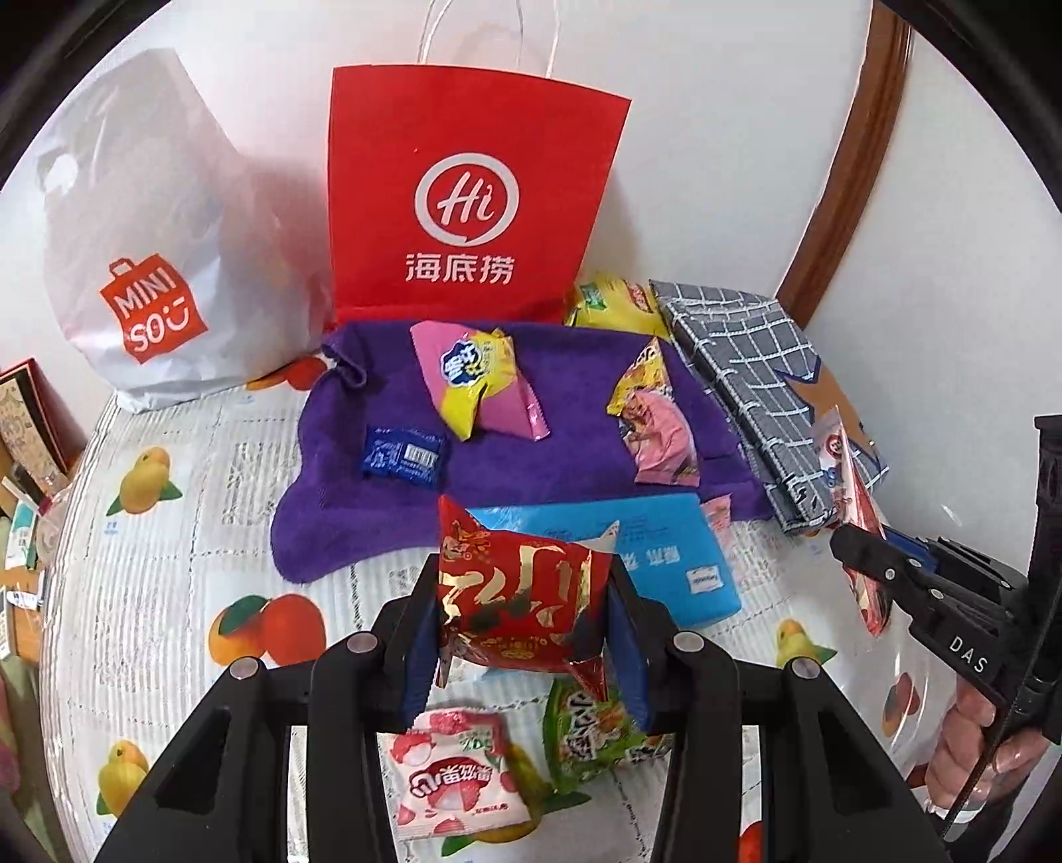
Q: With depth measured from the camera, does `depth(the blue packet at pixel 407,453) < depth(the red packet at pixel 522,601)` hold?
Options: no | yes
A: no
Q: On the horizontal interval spanning the centers of the blue packet at pixel 407,453 and the blue tissue pack at pixel 669,549, which end, left or right, is the blue packet at pixel 407,453 at?
Options: right | left
A: left
Q: Suppose the image is cut down the middle and the two halves trade places. Would the part of the purple towel at pixel 337,516 then sit in the right-hand half?
Options: yes | no
A: yes
Q: Which direction, right or left, would you tug the purple towel at pixel 337,516 to get it nearer the middle of the image?
Options: right | left
A: right
